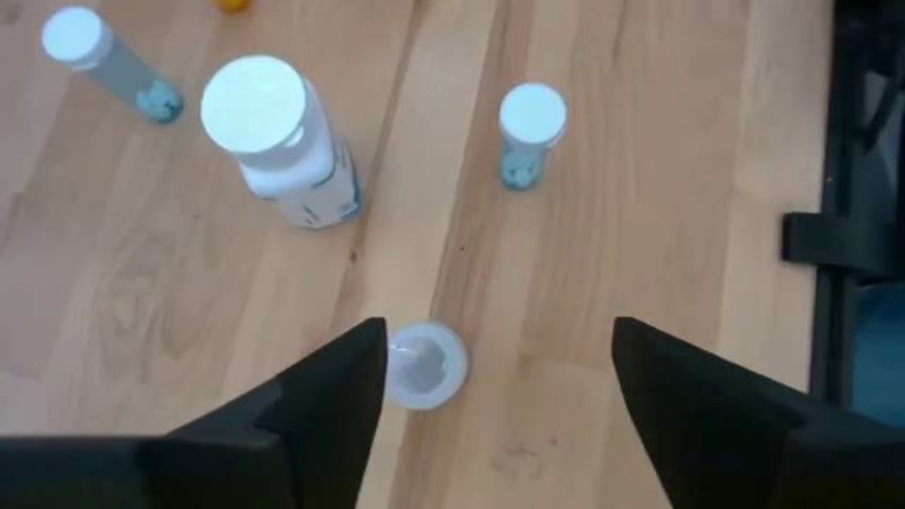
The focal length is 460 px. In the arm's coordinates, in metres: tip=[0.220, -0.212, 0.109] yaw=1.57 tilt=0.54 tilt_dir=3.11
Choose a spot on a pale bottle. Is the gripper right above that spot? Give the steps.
Pale bottle: at (426, 364)
Spot straight below the gripper: (474, 342)
Gap right in the picture ≈ -0.021 m
Gap up in the picture ≈ -0.008 m
Picture right, in the arm's axes = (cos(yaw), sin(yaw)) = (cos(1.57), sin(1.57)) = (0.001, 1.000)
Picture up, in the arm's axes = (-sin(yaw), cos(yaw)) = (-1.000, 0.001)
Move = gap right × picture right + gap up × picture up = -0.021 × (0.001, 1.000) + (-0.008) × (-1.000, 0.001) = (0.008, -0.021) m
Target = tip + move = (0.220, -0.212) + (0.008, -0.021) = (0.228, -0.233) m
Distance to move = √(0.008² + (-0.021)²) = 0.022 m
Lined up (within 0.02 m)? 0.022 ≥ 0.02, so no
